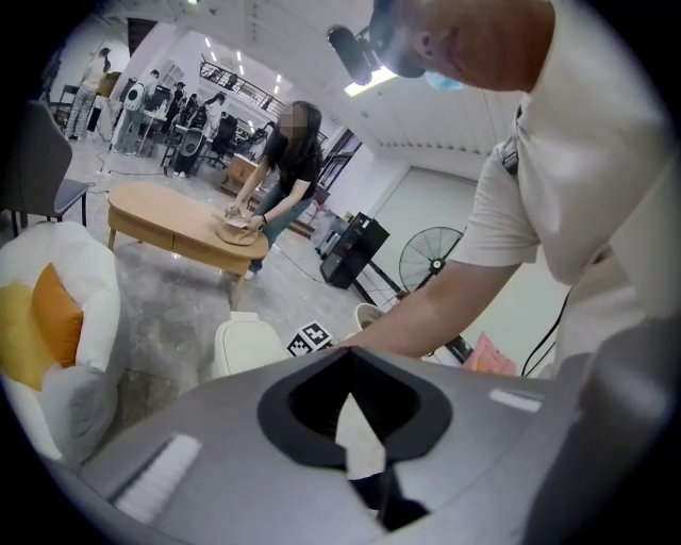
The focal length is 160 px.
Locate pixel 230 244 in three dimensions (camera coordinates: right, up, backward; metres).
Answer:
(-0.572, 0.133, -0.718)

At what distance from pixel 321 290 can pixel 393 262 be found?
139.0cm

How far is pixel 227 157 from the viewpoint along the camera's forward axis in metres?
2.708

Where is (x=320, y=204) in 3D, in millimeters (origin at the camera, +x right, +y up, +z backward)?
(-573, 1721, -4024)

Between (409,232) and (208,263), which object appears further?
(409,232)

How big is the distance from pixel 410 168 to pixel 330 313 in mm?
3346

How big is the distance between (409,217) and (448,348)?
7.127 ft

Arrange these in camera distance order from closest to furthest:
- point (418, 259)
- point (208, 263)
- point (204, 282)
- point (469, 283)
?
point (469, 283)
point (208, 263)
point (204, 282)
point (418, 259)

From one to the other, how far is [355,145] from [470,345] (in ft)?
19.806

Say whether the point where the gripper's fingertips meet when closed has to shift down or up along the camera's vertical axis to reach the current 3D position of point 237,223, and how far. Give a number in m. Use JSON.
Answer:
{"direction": "up", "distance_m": 0.296}

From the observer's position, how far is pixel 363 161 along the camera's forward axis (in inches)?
156.32

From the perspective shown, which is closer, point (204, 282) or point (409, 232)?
point (204, 282)

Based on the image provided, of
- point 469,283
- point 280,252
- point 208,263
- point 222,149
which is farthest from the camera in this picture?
point 222,149

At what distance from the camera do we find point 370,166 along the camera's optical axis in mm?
3649

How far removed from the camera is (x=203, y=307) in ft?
2.593

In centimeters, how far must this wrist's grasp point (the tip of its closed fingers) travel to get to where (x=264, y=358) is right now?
49.2

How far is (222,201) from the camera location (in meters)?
2.153

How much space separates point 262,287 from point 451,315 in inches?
54.30

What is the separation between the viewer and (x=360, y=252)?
83.60 inches

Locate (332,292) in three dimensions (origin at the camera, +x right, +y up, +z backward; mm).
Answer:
(-132, -285, -2072)

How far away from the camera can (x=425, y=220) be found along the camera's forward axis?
96.31 inches

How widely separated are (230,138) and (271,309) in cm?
396.1

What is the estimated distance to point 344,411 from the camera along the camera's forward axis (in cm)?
80.0

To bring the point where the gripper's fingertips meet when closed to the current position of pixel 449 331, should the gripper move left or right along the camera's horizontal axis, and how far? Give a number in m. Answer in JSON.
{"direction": "right", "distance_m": 0.179}

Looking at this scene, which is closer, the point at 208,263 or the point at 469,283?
the point at 469,283

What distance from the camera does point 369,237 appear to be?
204.9cm

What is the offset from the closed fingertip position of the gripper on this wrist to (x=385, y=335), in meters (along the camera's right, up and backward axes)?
(0.072, -0.068, -0.170)
